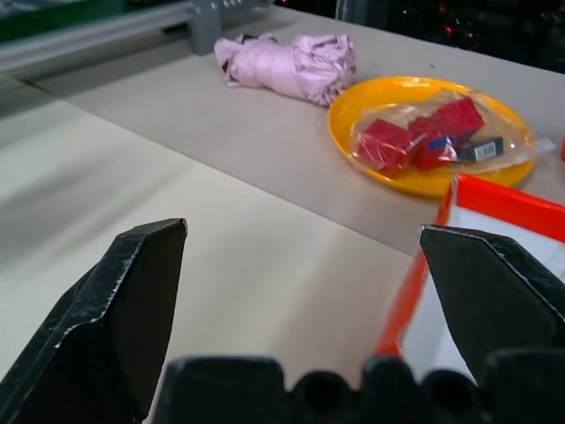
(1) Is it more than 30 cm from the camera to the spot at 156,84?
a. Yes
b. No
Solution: a
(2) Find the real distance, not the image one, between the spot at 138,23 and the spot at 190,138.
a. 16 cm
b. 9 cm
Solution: a
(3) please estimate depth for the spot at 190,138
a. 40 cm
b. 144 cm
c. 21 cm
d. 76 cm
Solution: a
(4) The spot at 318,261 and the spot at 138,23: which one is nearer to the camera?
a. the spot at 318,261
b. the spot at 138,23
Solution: a
